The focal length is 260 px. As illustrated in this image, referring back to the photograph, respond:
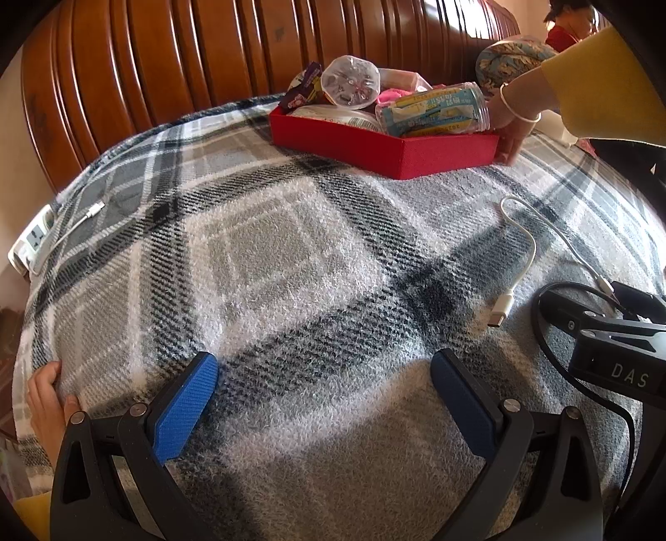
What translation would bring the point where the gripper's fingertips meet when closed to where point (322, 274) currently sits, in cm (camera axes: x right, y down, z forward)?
(-0.2, -3.6, 0.9)

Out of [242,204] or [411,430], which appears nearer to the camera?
[411,430]

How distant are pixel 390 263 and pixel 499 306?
2.70 inches

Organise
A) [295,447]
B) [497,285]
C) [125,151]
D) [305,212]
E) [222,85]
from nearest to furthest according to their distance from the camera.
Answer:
[295,447] < [497,285] < [305,212] < [125,151] < [222,85]

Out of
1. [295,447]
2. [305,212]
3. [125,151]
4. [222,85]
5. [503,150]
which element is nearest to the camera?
[295,447]

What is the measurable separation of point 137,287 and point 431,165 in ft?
0.82

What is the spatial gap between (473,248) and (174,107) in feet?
1.67

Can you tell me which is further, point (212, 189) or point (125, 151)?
point (125, 151)

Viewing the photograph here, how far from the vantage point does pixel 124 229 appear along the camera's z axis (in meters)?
0.17

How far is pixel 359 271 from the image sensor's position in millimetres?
141

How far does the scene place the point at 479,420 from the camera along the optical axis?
0.06 meters

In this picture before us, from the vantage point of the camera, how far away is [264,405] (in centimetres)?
9.8

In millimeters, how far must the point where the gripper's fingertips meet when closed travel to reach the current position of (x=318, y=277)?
36

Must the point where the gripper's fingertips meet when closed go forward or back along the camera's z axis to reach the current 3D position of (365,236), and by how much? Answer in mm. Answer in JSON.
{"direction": "forward", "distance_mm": 25}

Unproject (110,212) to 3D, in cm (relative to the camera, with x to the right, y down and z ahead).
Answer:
(-22.9, -6.8, 19.3)

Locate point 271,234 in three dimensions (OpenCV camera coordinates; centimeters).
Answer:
(-3.5, -2.7, 15.9)

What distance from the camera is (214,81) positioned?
0.34m

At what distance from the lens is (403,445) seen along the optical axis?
0.288 feet

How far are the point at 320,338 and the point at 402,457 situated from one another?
0.220 ft

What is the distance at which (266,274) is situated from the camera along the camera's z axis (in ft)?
0.46

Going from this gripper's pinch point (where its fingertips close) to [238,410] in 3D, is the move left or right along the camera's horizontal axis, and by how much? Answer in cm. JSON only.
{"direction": "left", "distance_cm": 3.8}

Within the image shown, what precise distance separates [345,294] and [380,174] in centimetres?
12.3

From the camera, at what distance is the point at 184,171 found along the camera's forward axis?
9.01 inches

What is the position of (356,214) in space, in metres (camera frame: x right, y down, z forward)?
(0.020, -0.042, 0.169)

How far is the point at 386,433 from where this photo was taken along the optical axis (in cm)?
9.1

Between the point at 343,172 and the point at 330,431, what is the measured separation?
19.0 centimetres
